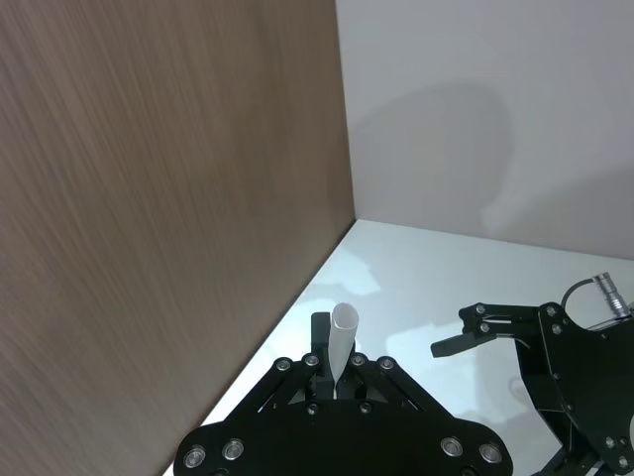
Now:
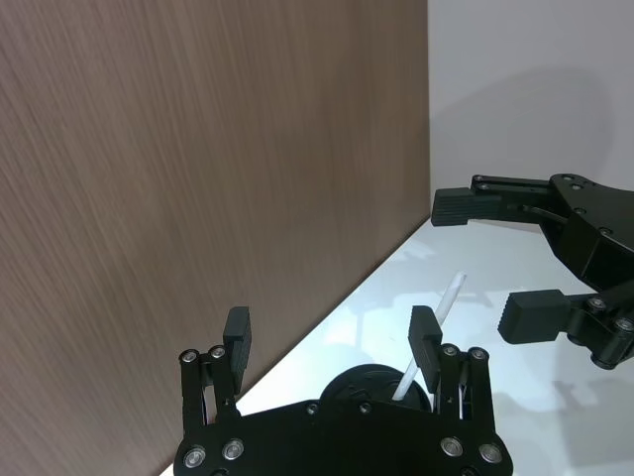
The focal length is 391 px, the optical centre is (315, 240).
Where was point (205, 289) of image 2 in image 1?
[127, 358]
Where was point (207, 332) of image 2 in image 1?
[135, 400]
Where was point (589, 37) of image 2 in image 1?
[488, 55]
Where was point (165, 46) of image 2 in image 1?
[43, 113]
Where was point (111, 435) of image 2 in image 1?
out of view
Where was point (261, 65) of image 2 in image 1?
[162, 111]
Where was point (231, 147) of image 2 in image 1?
[138, 205]
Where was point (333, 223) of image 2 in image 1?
[259, 253]
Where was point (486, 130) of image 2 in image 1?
[402, 138]
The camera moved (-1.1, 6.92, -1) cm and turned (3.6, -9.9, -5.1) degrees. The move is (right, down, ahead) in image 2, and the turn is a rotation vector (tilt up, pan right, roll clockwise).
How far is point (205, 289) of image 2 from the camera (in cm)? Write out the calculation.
In image 1: (127, 358)
Lens distortion: small
With the camera's turn undone = (127, 358) rotated by (-3.6, 9.9, 5.1) degrees = (192, 363)
Parallax in y = 363 - 289 = 74 px
Pixels from centre = 363 - 240 = 123 px
Depth = (focal length * move down - pixels from centre * move ahead) / parallax = (391 * 6.92 - 123 * (-1)) / 74 = (2705.72 - (-123)) / 74 = 2828.72 / 74 = 38.2 cm
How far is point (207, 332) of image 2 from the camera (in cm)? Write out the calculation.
In image 1: (135, 400)
Lens distortion: small
With the camera's turn undone = (135, 400) rotated by (-3.6, 9.9, 5.1) degrees = (194, 405)
Parallax in y = 405 - 332 = 73 px
Pixels from centre = 405 - 240 = 165 px
Depth = (focal length * move down - pixels from centre * move ahead) / parallax = (391 * 6.92 - 165 * (-1)) / 73 = (2705.72 - (-165)) / 73 = 2870.72 / 73 = 39.3 cm
